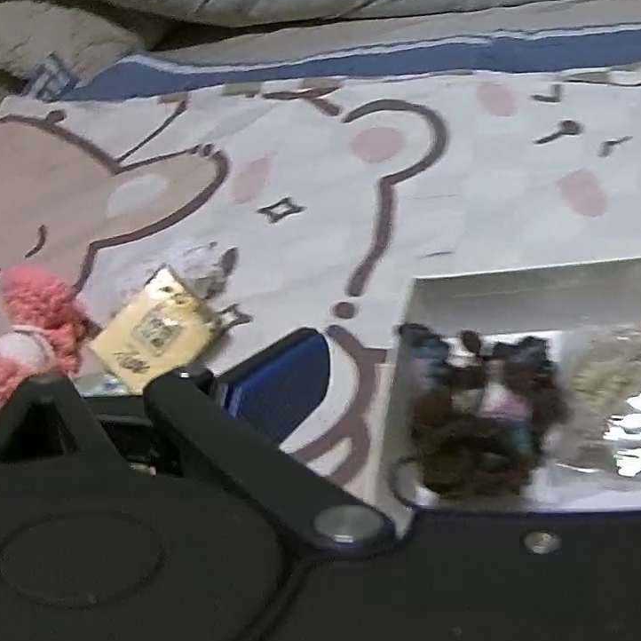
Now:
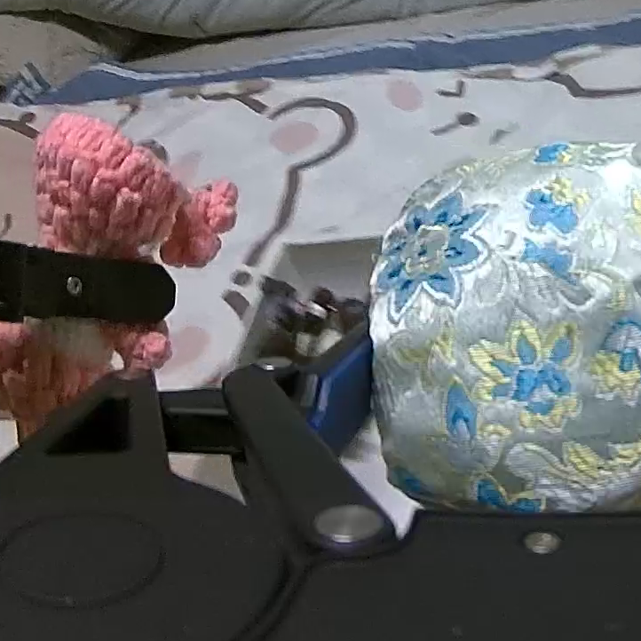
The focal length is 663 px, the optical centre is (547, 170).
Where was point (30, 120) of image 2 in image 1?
[59, 119]
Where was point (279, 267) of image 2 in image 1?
[410, 306]
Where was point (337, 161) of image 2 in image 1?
[433, 172]
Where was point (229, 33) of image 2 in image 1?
[276, 22]
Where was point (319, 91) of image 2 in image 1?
[398, 93]
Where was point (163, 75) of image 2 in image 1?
[208, 69]
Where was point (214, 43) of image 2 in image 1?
[258, 32]
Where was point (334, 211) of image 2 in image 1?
[439, 231]
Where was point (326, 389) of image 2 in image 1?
on the gripper
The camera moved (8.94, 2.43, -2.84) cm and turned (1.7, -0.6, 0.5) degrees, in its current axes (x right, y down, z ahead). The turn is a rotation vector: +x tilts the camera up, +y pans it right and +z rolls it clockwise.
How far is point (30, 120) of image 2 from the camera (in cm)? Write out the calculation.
Match in image 1: (59, 119)
Lens distortion: too large to triangulate
Depth by eye ~ 57.8 cm
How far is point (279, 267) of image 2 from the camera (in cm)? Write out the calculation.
Match in image 1: (410, 306)
Lens distortion: too large to triangulate
Depth by eye ~ 36.2 cm
